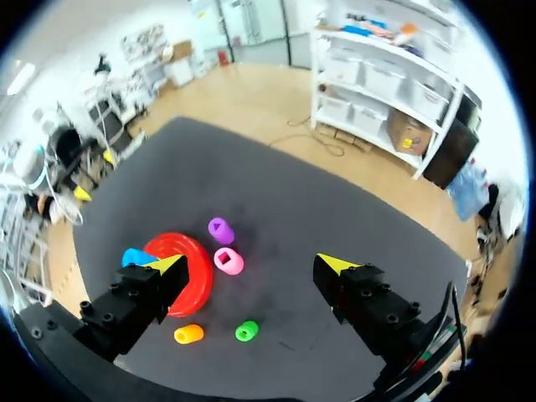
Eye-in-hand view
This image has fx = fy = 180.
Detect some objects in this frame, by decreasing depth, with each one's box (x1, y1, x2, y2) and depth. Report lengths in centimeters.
1. white storage bin: [320, 95, 351, 121], 127.5 cm
2. white shelf: [317, 109, 421, 168], 120.0 cm
3. white storage bin: [353, 98, 389, 136], 109.0 cm
4. white storage bin: [325, 48, 362, 85], 88.0 cm
5. purple cylinder: [208, 217, 234, 245], 28.7 cm
6. pink cylinder: [214, 248, 245, 276], 28.0 cm
7. red plate: [143, 232, 213, 317], 25.9 cm
8. orange cylinder: [174, 324, 204, 344], 20.2 cm
9. green cylinder: [235, 321, 259, 343], 19.3 cm

